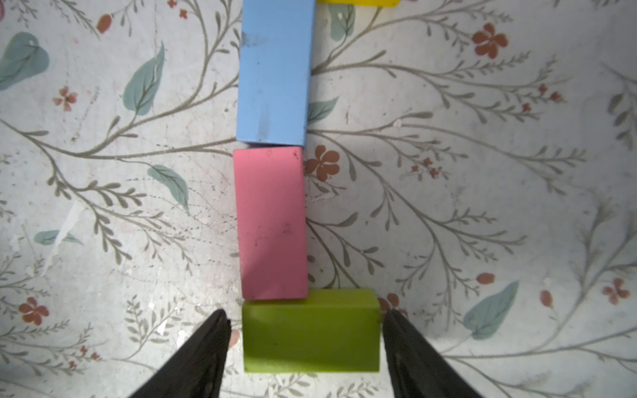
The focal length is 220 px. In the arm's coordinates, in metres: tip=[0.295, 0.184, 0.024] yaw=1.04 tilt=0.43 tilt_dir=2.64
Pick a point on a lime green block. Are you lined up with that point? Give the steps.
Lime green block: at (310, 331)
Spot straight below the gripper: (310, 320)
Offset right in the image ≈ 0.000 m
Offset up in the image ≈ -0.004 m
Image right, in the arm's axes = (cos(yaw), sin(yaw)) = (cos(1.04), sin(1.04)) = (0.506, 0.862)
Image up, in the arm's axes = (-sin(yaw), cos(yaw)) = (-0.862, 0.506)
Move = offset right · image right + offset up · image up = 0.000 · (0.506, 0.862) + (-0.004) · (-0.862, 0.506) = (0.003, -0.002) m
New position = tip + move = (0.295, 0.184) + (0.003, -0.002) = (0.298, 0.182) m
Distance to move = √(0.003² + (-0.002)²) = 0.004 m
Lined up (within 0.02 m)? 0.004 < 0.02, so yes
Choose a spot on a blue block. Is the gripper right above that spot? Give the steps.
Blue block: at (273, 73)
Spot straight below the gripper: (310, 320)
Offset right in the image ≈ -0.016 m
Offset up in the image ≈ 0.096 m
Image right, in the arm's axes = (cos(yaw), sin(yaw)) = (cos(1.04), sin(1.04)) = (0.506, 0.862)
Image up, in the arm's axes = (-sin(yaw), cos(yaw)) = (-0.862, 0.506)
Move = offset right · image right + offset up · image up = -0.016 · (0.506, 0.862) + 0.096 · (-0.862, 0.506) = (-0.091, 0.035) m
New position = tip + move = (0.295, 0.184) + (-0.091, 0.035) = (0.204, 0.219) m
Distance to move = √((-0.091)² + 0.035²) = 0.097 m
Lined up (within 0.02 m)? 0.097 ≥ 0.02, so no
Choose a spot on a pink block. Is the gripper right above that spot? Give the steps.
Pink block: at (271, 223)
Spot straight below the gripper: (310, 320)
Offset right in the image ≈ -0.017 m
Offset up in the image ≈ 0.040 m
Image right, in the arm's axes = (cos(yaw), sin(yaw)) = (cos(1.04), sin(1.04)) = (0.506, 0.862)
Image up, in the arm's axes = (-sin(yaw), cos(yaw)) = (-0.862, 0.506)
Move = offset right · image right + offset up · image up = -0.017 · (0.506, 0.862) + 0.040 · (-0.862, 0.506) = (-0.043, 0.006) m
New position = tip + move = (0.295, 0.184) + (-0.043, 0.006) = (0.252, 0.190) m
Distance to move = √((-0.043)² + 0.006²) = 0.043 m
Lined up (within 0.02 m)? 0.043 ≥ 0.02, so no
